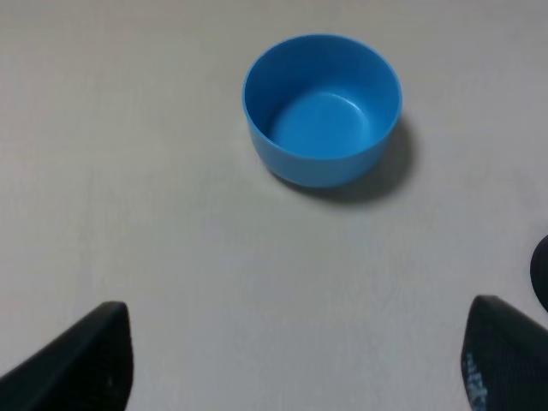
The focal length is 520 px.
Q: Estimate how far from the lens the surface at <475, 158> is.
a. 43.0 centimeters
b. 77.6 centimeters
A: a.
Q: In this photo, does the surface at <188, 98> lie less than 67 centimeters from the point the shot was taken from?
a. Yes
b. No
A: a.
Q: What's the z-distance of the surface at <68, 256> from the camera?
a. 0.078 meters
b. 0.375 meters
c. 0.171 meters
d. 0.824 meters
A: b.
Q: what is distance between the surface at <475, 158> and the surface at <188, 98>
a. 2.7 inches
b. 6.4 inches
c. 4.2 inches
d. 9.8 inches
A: d.
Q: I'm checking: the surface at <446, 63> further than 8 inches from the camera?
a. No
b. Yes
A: b.
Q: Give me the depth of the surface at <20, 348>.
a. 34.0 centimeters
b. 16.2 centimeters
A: a.
